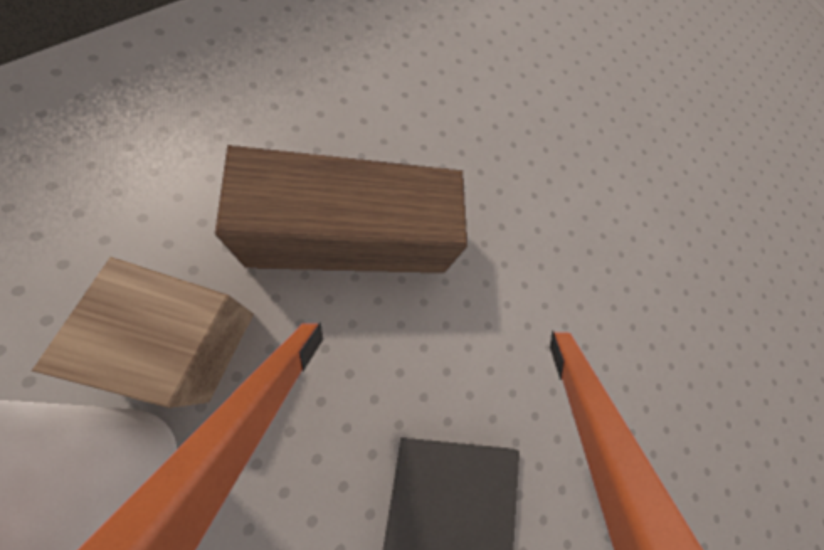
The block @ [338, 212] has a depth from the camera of 16 cm.
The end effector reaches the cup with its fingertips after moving 8 cm left, 0 cm down and 6 cm back.
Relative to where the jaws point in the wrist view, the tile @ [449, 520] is 10 cm down.
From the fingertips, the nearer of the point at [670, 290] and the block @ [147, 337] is the block @ [147, 337].
